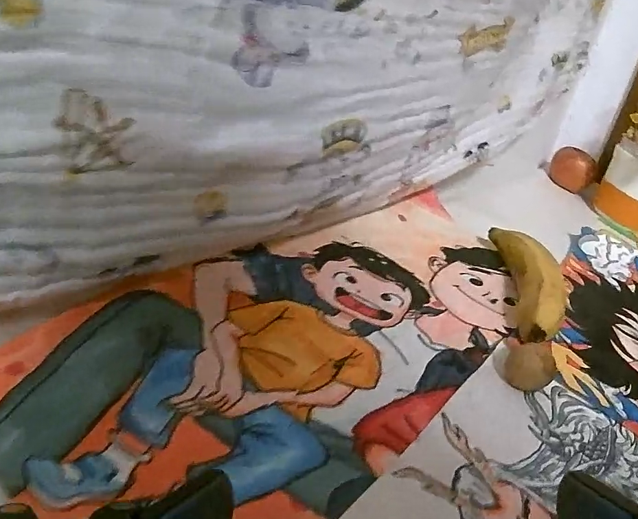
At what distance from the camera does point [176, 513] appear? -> approx. 10.0 cm
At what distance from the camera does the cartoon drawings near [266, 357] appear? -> approx. 23.0 cm
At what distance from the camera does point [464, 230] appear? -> approx. 41.2 cm
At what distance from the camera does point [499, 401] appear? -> approx. 23.4 cm
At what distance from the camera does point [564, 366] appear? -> approx. 27.8 cm
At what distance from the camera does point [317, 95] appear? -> approx. 22.5 cm
